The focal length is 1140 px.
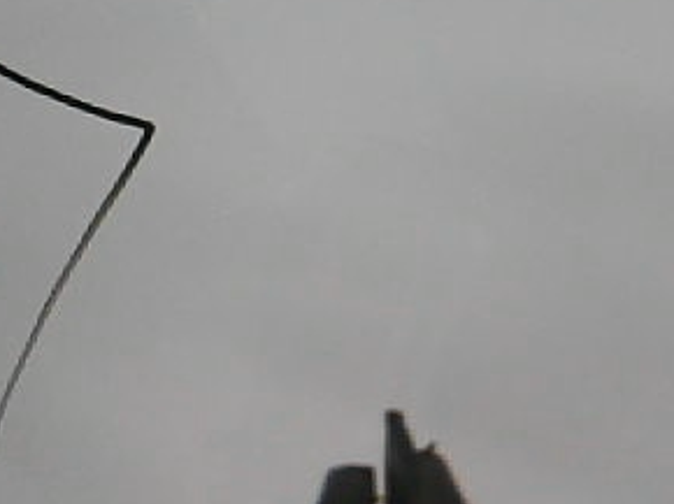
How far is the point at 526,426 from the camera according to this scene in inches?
14.68

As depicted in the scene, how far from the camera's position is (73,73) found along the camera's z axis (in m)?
0.428

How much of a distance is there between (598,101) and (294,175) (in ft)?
0.355

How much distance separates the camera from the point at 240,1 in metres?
0.395

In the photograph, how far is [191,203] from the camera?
41.5cm

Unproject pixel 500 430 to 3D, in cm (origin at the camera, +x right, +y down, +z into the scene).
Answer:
(5.4, 5.9, 37.7)

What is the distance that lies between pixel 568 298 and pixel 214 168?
5.28 inches

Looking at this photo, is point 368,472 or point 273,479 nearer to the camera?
point 368,472

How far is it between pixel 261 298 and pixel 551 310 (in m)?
0.105

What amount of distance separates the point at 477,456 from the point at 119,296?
5.83 inches

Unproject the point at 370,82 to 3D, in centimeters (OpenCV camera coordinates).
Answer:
(1.1, -5.6, 37.9)

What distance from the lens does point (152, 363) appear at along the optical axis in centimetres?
43.2

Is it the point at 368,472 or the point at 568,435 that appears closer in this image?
the point at 368,472

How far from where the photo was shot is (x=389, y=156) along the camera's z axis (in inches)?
14.97

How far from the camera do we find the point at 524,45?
1.168 ft

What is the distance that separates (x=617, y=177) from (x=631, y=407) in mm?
72

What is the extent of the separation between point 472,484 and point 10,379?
193 mm

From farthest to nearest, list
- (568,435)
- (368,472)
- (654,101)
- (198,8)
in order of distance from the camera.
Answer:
(198,8), (568,435), (654,101), (368,472)

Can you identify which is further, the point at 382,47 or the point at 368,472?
the point at 382,47

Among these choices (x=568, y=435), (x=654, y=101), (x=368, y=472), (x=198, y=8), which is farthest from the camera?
(x=198, y=8)

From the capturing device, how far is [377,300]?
0.389 meters

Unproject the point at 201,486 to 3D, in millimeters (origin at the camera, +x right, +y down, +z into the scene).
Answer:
(-51, 88, 431)

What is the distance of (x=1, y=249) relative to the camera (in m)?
0.454
